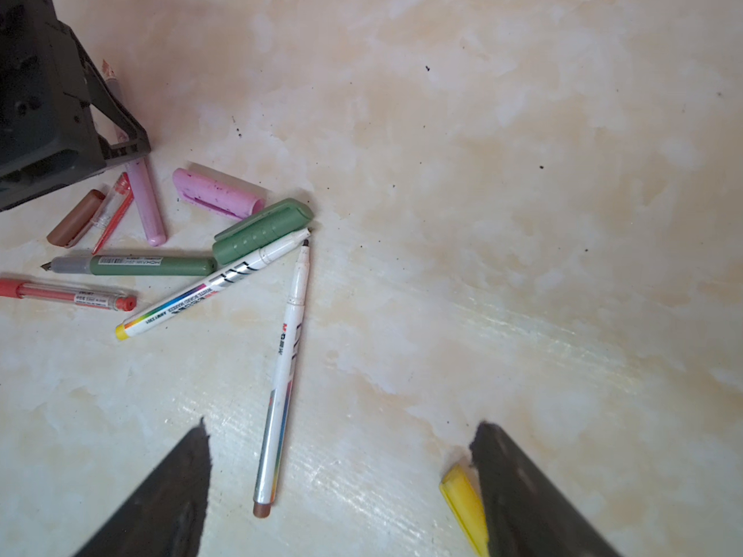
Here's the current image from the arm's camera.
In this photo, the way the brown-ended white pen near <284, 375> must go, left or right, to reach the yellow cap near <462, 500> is right.
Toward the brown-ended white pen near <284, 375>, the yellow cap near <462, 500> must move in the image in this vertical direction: up.
